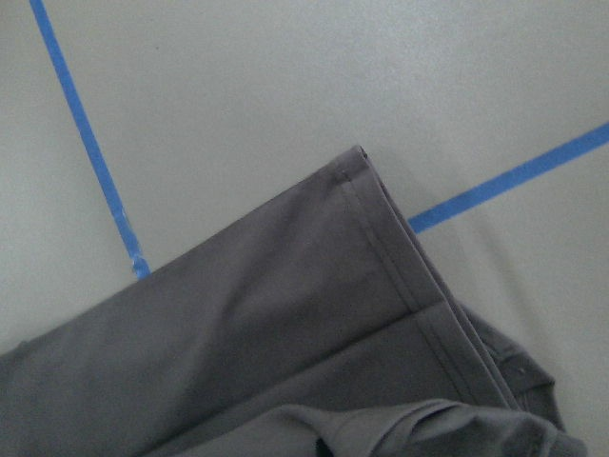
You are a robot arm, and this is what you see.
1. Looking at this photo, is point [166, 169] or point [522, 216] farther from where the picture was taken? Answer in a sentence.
Between point [166, 169] and point [522, 216], the more distant from the lens is point [166, 169].
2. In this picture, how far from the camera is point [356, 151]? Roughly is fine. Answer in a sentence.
From where the picture was taken, point [356, 151] is about 264 mm away.
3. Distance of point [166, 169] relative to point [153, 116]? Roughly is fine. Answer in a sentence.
The Euclidean distance from point [153, 116] to point [166, 169] measures 39 mm.
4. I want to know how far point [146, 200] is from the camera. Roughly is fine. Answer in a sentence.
Point [146, 200] is at a depth of 297 mm.
